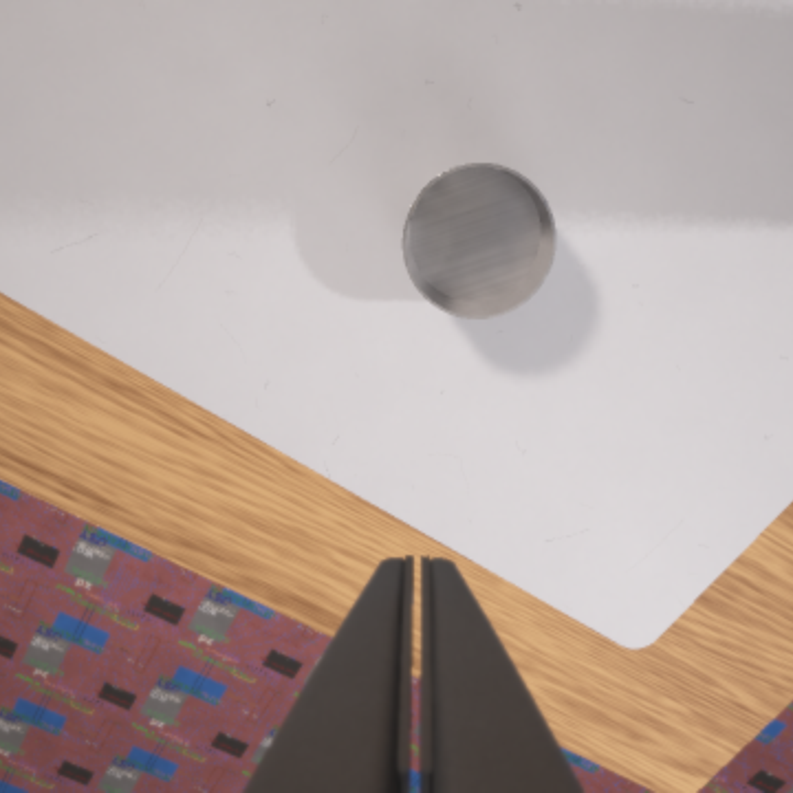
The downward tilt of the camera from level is 69 degrees.
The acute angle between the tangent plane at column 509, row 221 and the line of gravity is 90 degrees.
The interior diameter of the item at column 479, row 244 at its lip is 5.9 centimetres.
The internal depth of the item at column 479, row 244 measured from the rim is 2.8 centimetres.
